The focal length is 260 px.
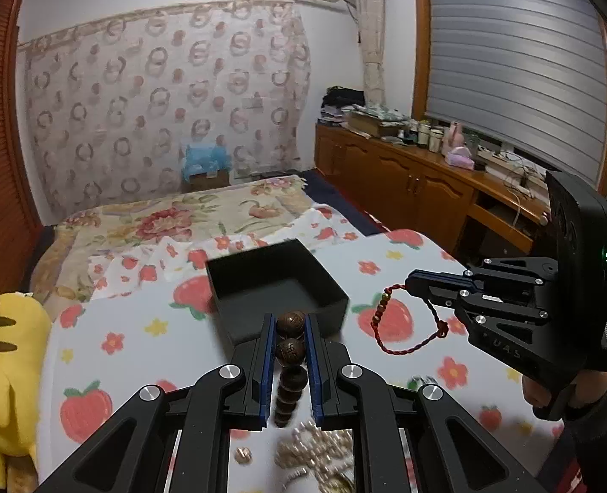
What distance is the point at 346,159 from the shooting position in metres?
1.969

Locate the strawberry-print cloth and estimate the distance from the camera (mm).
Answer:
(129, 307), 300 mm

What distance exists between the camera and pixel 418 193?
1.435 metres

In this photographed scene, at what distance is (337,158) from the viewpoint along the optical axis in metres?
2.089

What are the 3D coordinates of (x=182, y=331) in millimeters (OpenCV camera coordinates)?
(-146, 102, 282)

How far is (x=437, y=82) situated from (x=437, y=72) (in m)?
0.081

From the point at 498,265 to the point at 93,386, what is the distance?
16.62 inches

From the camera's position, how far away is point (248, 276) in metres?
0.342

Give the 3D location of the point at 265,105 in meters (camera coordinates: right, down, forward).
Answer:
(-0.291, -1.136, 1.876)

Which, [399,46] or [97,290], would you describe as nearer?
[97,290]

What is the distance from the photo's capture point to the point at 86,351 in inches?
8.97

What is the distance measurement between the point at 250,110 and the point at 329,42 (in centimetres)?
96.8

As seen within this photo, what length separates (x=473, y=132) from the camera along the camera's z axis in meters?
1.380

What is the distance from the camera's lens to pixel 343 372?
0.234ft

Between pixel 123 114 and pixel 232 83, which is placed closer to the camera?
pixel 123 114

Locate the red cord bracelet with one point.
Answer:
(408, 322)

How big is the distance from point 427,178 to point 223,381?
1.541 m

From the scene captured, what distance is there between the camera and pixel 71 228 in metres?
0.874

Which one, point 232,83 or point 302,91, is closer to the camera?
point 232,83
